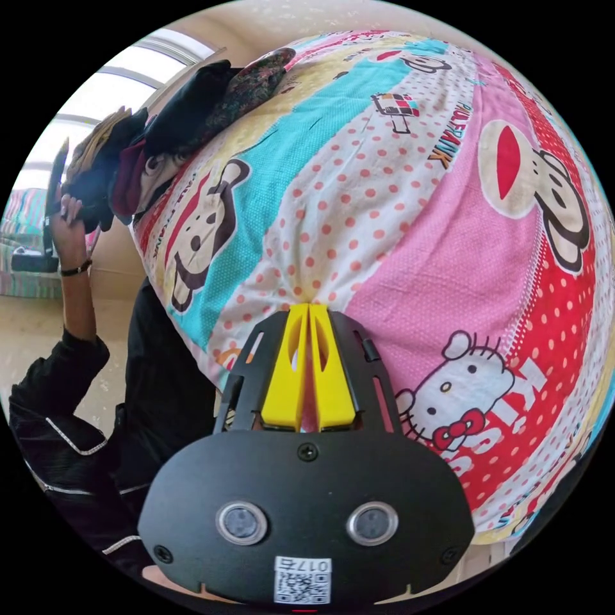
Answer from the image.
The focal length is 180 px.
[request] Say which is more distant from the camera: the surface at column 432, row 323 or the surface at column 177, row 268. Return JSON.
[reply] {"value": "surface at column 177, row 268"}
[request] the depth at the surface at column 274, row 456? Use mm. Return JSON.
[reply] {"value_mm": 42}
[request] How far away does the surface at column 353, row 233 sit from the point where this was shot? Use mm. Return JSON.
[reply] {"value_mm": 148}
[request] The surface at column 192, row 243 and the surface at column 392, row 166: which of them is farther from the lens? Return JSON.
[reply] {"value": "surface at column 192, row 243"}
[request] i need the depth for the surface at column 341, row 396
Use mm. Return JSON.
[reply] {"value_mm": 66}
